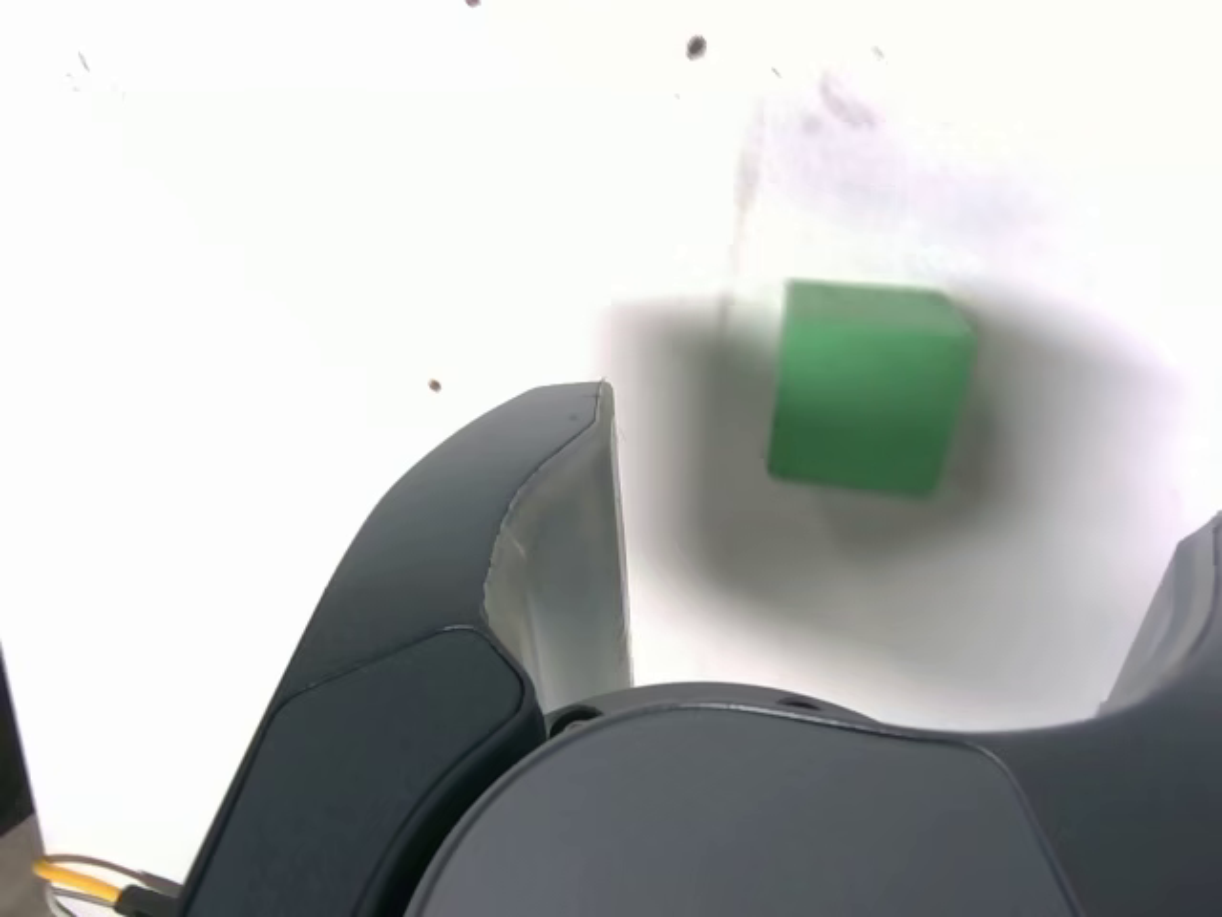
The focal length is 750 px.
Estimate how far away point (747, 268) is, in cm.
20.0
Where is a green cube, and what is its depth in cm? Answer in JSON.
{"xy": [875, 358], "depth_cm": 16.3}
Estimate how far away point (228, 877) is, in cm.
5.7
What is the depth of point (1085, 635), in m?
0.221
